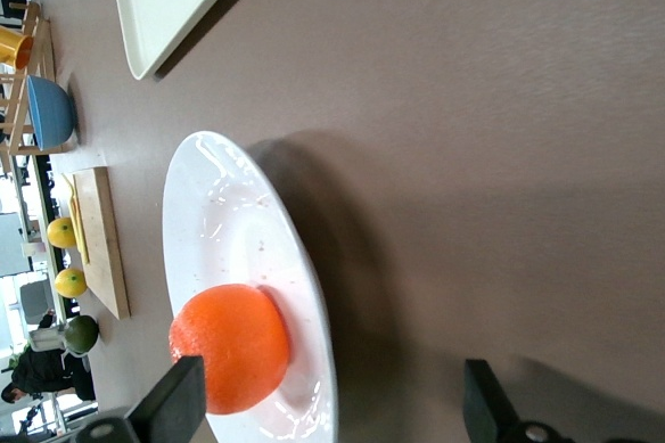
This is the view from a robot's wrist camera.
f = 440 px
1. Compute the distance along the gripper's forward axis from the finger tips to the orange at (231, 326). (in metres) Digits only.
0.078
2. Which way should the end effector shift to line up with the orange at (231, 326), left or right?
left
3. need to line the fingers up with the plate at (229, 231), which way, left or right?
left
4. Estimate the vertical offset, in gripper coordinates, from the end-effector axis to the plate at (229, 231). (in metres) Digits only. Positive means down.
-0.027
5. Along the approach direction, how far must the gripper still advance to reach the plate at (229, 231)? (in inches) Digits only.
5.8
